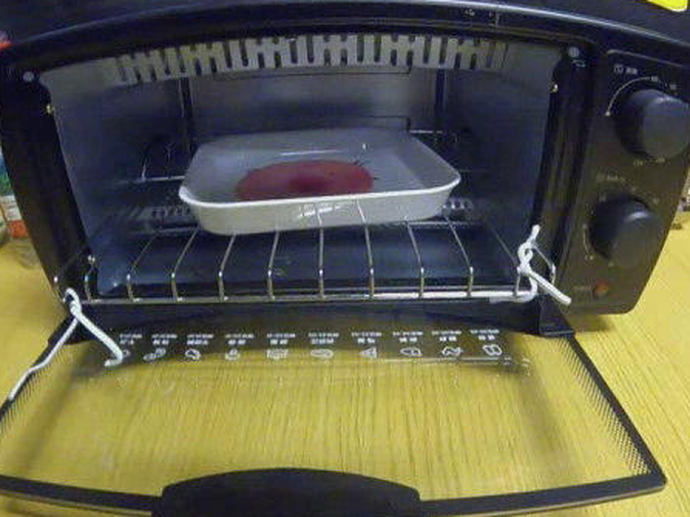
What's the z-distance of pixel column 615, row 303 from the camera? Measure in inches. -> It's about 10.0in away.
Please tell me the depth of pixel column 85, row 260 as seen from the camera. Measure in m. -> Looks like 0.236m.
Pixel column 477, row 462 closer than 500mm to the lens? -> Yes.
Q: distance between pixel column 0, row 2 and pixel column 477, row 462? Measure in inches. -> I get 29.9in.
